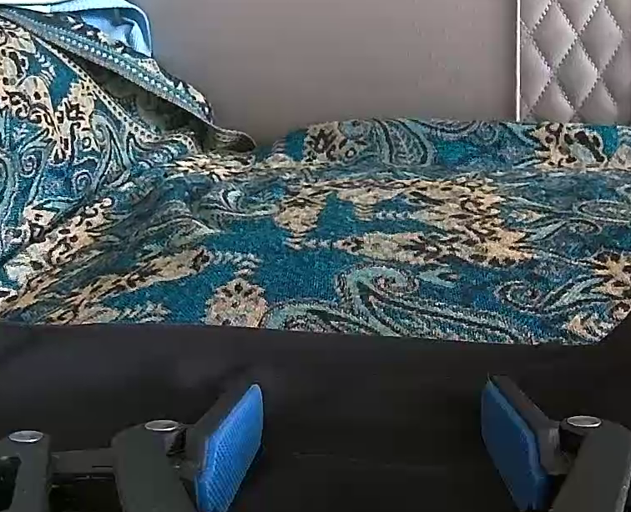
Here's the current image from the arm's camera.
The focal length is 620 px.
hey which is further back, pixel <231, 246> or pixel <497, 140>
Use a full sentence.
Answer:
Of the pair pixel <231, 246> and pixel <497, 140>, the one farther out is pixel <497, 140>.
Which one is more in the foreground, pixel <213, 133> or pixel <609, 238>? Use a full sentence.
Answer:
In the depth comparison of pixel <213, 133> and pixel <609, 238>, the closer one is pixel <609, 238>.
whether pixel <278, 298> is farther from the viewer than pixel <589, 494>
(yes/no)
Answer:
Yes
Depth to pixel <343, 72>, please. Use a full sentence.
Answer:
From the lens, pixel <343, 72> is about 41.5 cm away.
